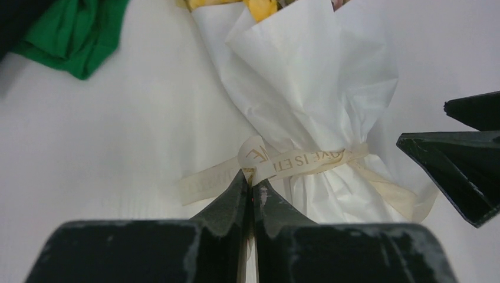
Input: Select right or left: where are the gripper jaws relative to the ribbon located at <306, 160> in the photo?
(1) right
(2) left
Output: 2
Input: are the fingers sitting to the left of the bouquet located at <306, 76>?
(1) No
(2) Yes
Output: 2
Input: Given the bouquet located at <306, 76>, is the ribbon located at <306, 160> down or up from it in the picture?
(1) up
(2) down
Output: 2
Input: Will the fingertips stop short of the ribbon located at <306, 160> if the gripper is pushed forward 20 millimeters?
(1) Yes
(2) No
Output: 1
